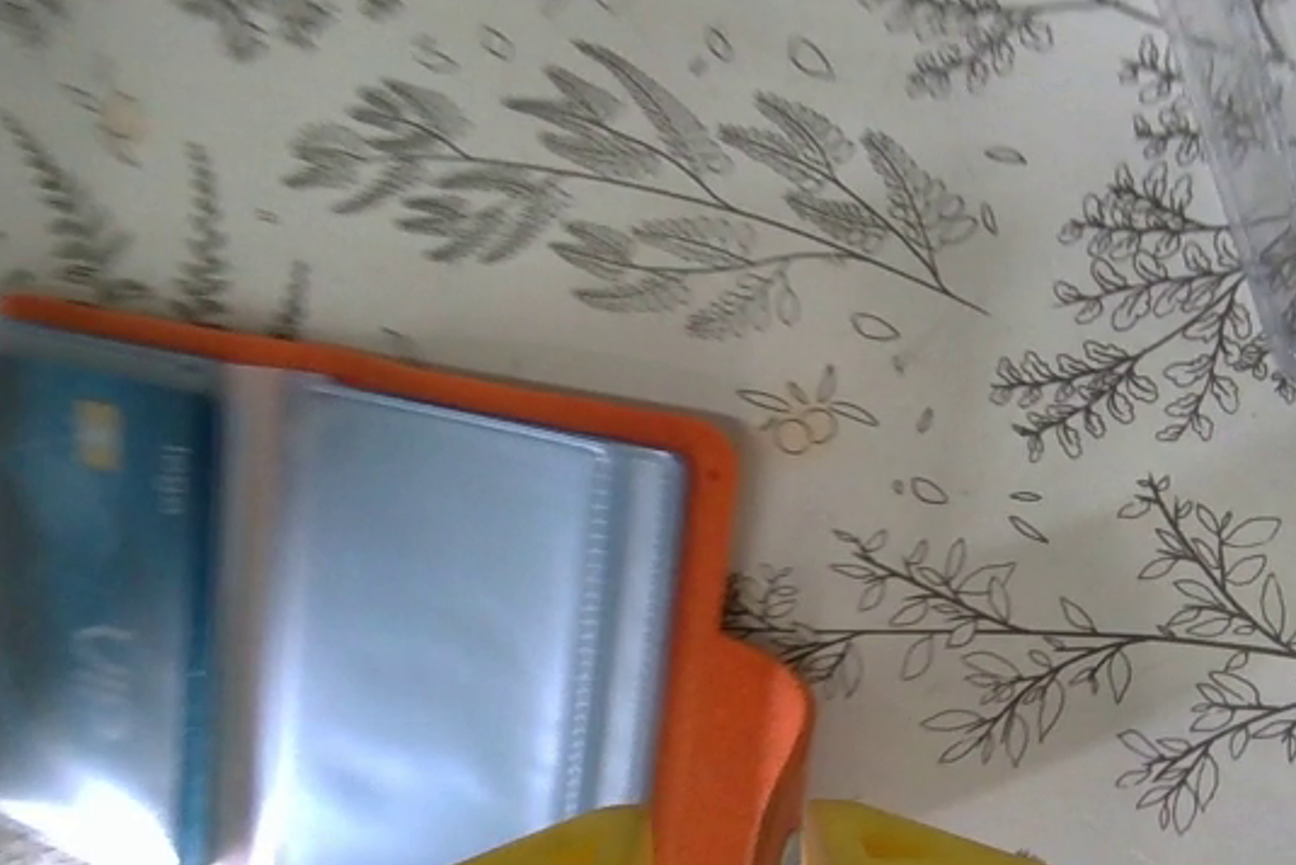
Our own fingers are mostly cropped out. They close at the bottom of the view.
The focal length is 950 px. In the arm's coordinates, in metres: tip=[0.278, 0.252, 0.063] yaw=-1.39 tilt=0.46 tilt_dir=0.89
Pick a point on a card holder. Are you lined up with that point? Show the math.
Card holder: at (723, 769)
Spot straight below the gripper: (822, 705)
Error right in the image ≈ -0.015 m
Error up in the image ≈ -0.009 m
Image right, in the arm's axes = (cos(yaw), sin(yaw)) = (cos(-1.39), sin(-1.39)) = (0.180, -0.984)
Image up, in the arm's axes = (-sin(yaw), cos(yaw)) = (0.984, 0.180)
Move = error right · image right + error up · image up = -0.015 · (0.180, -0.984) + (-0.009) · (0.984, 0.180) = (-0.012, 0.013) m
Target = tip + move = (0.278, 0.252) + (-0.012, 0.013) = (0.266, 0.265) m
Length of the move = √((-0.012)² + 0.013²) = 0.018 m
Lined up (within 0.02 m)? 0.018 < 0.02, so yes
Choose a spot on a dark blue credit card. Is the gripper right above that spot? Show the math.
Dark blue credit card: at (98, 454)
Spot straight below the gripper: (822, 705)
Error right in the image ≈ -0.121 m
Error up in the image ≈ 0.037 m
Image right, in the arm's axes = (cos(yaw), sin(yaw)) = (cos(-1.39), sin(-1.39)) = (0.180, -0.984)
Image up, in the arm's axes = (-sin(yaw), cos(yaw)) = (0.984, 0.180)
Move = error right · image right + error up · image up = -0.121 · (0.180, -0.984) + 0.037 · (0.984, 0.180) = (0.015, 0.126) m
Target = tip + move = (0.278, 0.252) + (0.015, 0.126) = (0.293, 0.378) m
Length of the move = √(0.015² + 0.126²) = 0.127 m
Lined up (within 0.02 m)? 0.127 ≥ 0.02, so no
